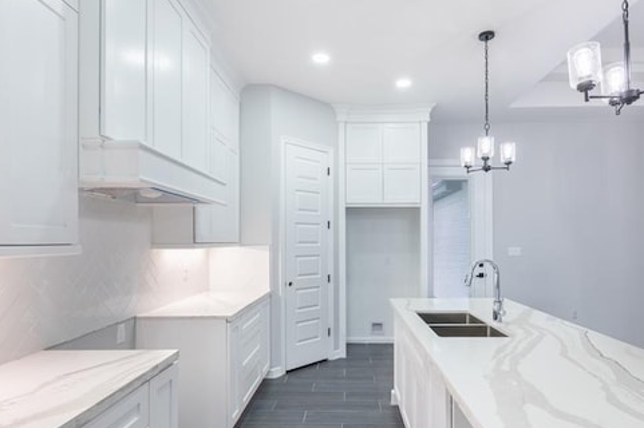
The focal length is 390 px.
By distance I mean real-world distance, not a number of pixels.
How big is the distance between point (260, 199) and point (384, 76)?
171 cm

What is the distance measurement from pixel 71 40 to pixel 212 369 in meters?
1.99

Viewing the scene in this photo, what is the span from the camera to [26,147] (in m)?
1.33

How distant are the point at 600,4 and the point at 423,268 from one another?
285 centimetres

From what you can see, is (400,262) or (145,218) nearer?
(145,218)

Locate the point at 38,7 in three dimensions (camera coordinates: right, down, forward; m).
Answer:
(-0.98, -0.71, 1.41)

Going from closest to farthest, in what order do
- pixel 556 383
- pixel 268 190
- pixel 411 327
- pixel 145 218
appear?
pixel 556 383, pixel 411 327, pixel 145 218, pixel 268 190

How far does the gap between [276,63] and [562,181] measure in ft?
13.1

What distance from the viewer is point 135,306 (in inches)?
100

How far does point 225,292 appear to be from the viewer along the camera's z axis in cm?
381

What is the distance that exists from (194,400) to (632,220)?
5.65 meters

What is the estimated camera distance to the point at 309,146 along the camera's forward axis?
14.2 ft

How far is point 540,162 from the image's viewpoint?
5147 millimetres

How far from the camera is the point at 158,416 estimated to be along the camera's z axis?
5.17 ft

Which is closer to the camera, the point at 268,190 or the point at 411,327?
the point at 411,327

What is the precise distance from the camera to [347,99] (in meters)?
4.46

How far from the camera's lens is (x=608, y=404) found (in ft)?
3.61

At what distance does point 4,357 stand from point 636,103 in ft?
20.2

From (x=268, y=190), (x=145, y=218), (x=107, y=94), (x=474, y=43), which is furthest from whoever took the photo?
(x=268, y=190)

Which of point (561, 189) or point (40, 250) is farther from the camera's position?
point (561, 189)

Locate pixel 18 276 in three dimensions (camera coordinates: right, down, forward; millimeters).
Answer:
(-1257, 262, 1628)

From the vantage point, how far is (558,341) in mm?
1814

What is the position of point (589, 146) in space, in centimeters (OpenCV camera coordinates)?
(353, -88, 511)
